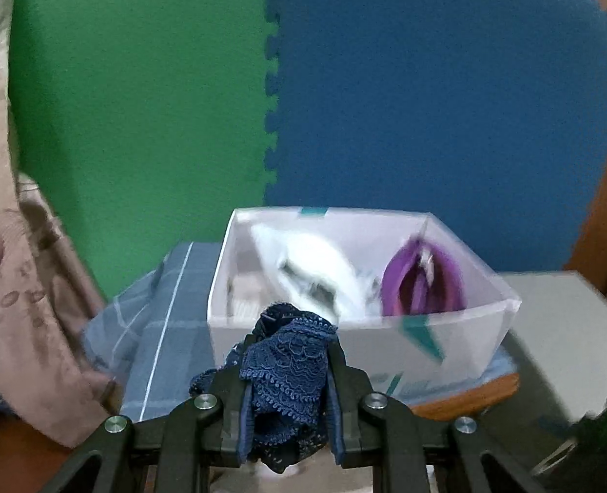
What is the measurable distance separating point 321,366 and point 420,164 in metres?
0.52

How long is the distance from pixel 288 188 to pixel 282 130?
10.8 cm

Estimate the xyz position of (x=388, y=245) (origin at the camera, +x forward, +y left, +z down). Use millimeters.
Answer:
(427, -124, -3)

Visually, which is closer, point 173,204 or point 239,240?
point 239,240

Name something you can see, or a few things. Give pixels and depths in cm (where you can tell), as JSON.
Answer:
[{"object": "white garment", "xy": [318, 273]}, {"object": "white shoebox", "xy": [357, 350], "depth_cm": 22.2}]

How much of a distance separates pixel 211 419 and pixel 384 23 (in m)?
0.57

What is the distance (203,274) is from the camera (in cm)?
44.8

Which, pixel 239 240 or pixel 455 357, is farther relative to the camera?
pixel 239 240

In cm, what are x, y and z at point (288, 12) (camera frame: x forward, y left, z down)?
(39.3, 2.0, -39.8)

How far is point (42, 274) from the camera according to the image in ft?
1.65

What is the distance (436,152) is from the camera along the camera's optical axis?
0.52 meters

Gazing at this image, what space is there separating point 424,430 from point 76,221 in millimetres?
746

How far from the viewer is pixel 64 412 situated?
1.434 ft

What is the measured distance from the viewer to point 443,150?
0.51 meters

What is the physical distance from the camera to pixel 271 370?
92mm

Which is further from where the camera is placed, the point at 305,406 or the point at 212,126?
the point at 212,126

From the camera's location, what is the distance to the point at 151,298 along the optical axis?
0.54m

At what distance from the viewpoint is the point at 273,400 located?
0.281 feet
